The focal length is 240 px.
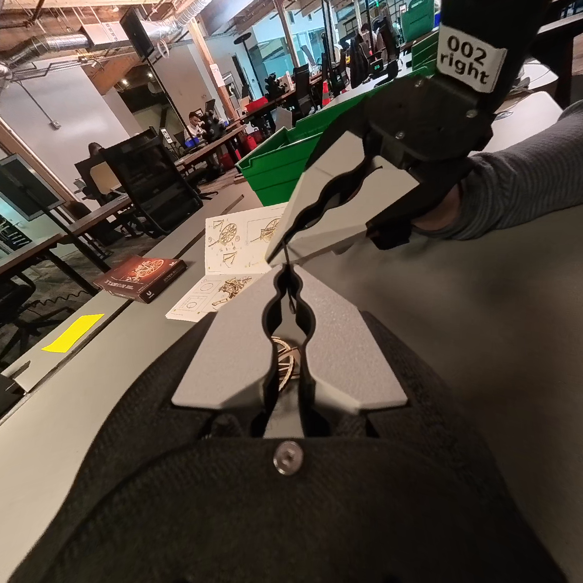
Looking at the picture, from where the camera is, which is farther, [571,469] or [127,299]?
[127,299]

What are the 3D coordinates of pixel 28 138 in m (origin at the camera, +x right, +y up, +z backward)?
(-5.187, 3.005, -4.816)

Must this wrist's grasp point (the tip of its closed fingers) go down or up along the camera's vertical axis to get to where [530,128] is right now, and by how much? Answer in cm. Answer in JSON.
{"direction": "up", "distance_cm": 20.5}

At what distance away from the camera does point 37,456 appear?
0.236m

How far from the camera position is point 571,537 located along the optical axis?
94 millimetres

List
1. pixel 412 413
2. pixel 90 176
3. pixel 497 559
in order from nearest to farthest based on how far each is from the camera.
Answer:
pixel 497 559 → pixel 412 413 → pixel 90 176

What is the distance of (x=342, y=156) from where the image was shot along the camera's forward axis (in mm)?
161

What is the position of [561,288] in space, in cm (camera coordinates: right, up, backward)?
(18.1, 0.2, -16.4)

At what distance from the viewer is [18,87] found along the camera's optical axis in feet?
15.290

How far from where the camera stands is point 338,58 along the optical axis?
3.733 meters

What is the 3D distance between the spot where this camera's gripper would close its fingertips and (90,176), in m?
2.724

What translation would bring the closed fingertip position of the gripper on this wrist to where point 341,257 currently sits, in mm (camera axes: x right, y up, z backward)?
(58, 24, -132)

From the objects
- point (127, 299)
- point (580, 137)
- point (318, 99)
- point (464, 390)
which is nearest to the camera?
point (464, 390)

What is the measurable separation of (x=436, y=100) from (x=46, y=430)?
453mm

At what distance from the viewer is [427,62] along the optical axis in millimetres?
784

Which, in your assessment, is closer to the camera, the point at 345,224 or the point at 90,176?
the point at 345,224

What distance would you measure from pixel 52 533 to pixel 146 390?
0.094 feet

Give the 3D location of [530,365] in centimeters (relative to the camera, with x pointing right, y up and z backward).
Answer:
(13.6, -4.2, -13.9)

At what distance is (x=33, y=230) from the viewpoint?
4998mm

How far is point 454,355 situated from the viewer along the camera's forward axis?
159mm

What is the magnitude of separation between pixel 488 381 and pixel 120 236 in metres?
5.484

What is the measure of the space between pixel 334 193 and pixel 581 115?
9.01 inches

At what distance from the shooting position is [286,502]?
0.044 metres

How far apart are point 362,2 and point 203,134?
15.985 ft

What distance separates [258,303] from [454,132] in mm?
157

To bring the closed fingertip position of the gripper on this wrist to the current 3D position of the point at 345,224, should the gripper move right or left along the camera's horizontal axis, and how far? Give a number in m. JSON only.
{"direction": "right", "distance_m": 0.032}

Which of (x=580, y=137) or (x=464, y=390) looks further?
(x=580, y=137)
